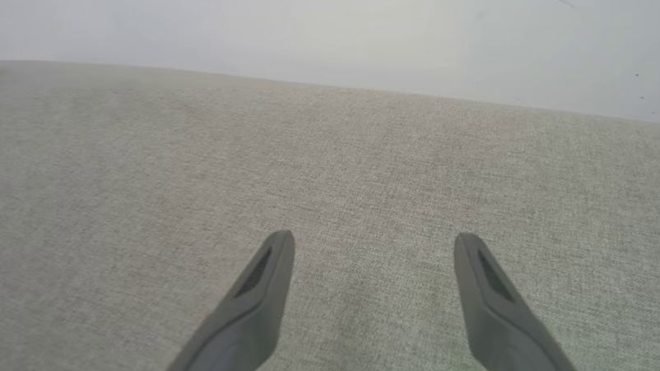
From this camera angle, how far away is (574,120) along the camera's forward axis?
242 mm

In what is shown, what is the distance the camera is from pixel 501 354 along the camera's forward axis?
76 millimetres

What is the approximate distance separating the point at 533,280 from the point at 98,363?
168 millimetres

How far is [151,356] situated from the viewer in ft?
0.508

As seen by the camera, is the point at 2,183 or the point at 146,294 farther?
the point at 2,183

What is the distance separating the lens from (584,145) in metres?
0.218

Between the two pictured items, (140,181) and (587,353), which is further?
(140,181)

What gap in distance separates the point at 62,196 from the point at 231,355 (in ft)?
0.663

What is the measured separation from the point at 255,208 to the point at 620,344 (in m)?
0.160

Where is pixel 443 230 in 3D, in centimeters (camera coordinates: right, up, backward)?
(5.1, -2.0, -17.9)

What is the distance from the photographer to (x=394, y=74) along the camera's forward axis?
456mm

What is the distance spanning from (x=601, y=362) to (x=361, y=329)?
3.28 inches

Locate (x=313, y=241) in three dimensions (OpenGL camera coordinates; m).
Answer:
(-0.007, -0.025, -0.183)

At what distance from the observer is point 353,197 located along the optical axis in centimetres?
20.2

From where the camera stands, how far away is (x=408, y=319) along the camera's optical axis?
0.495 ft

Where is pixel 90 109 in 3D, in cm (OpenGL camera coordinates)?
(-17.6, 5.6, -31.2)

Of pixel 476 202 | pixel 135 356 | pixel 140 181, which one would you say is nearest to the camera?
pixel 135 356

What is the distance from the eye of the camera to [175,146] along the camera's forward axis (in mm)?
255

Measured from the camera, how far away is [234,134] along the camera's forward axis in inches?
10.21

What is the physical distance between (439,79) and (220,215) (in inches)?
12.66

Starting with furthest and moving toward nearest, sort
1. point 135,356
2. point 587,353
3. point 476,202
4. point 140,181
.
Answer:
1. point 140,181
2. point 476,202
3. point 135,356
4. point 587,353

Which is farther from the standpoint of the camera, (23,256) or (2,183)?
(2,183)
